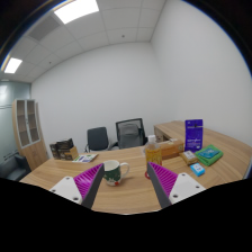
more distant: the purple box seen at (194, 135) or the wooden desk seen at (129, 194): the purple box
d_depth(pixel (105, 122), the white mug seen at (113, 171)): 1.491 m
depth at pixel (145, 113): 1.831 m
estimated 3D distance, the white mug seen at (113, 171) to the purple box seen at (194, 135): 0.480 m
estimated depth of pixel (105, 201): 0.268 m
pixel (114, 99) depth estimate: 1.777 m
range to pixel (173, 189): 0.065 m
